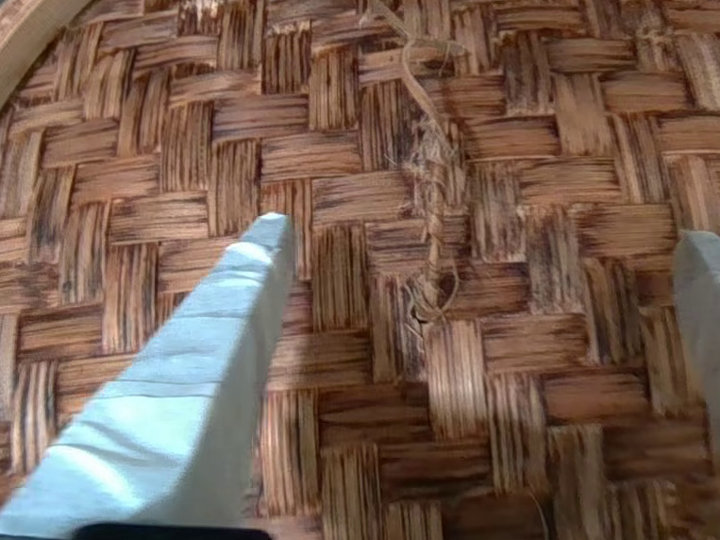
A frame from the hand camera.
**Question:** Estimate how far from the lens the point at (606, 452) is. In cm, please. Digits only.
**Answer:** 13.2

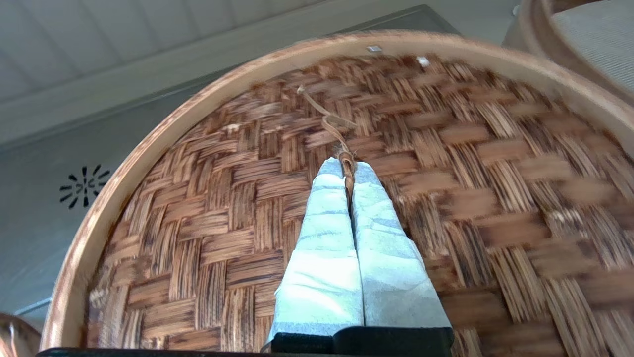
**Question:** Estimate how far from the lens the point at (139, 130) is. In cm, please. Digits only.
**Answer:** 55.7

